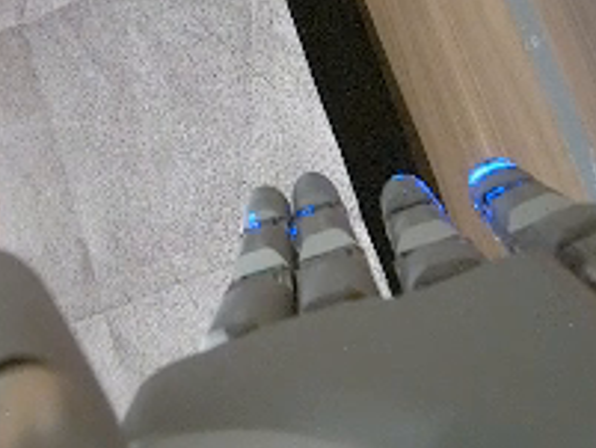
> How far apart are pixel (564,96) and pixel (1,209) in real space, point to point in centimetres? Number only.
38.4
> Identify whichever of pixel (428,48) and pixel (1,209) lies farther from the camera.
pixel (1,209)
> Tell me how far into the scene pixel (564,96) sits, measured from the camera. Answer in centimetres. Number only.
26.6
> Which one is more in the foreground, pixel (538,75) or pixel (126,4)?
pixel (538,75)
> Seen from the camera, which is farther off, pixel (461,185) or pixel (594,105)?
pixel (461,185)
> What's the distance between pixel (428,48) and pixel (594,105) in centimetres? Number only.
16.5
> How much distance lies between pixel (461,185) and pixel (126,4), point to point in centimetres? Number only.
26.7
